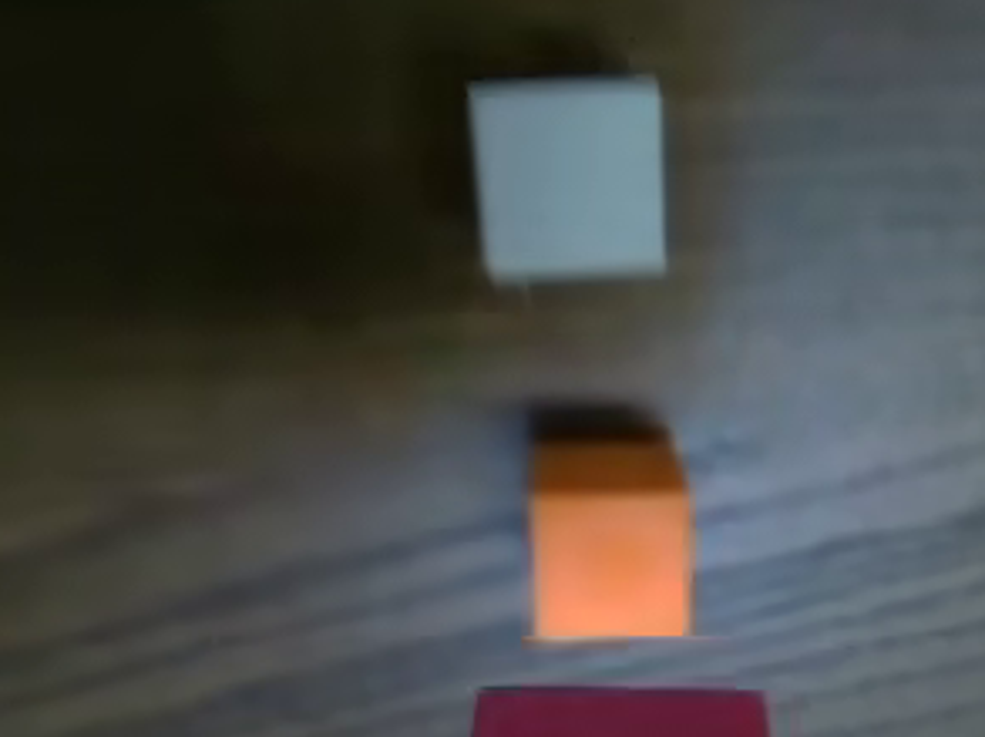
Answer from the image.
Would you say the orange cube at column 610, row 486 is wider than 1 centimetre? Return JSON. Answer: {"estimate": true}
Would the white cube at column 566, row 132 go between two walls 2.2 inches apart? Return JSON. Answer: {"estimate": true}
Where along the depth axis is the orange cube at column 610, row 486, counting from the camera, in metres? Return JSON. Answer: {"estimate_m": 0.17}
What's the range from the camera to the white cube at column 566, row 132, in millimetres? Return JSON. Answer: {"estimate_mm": 158}
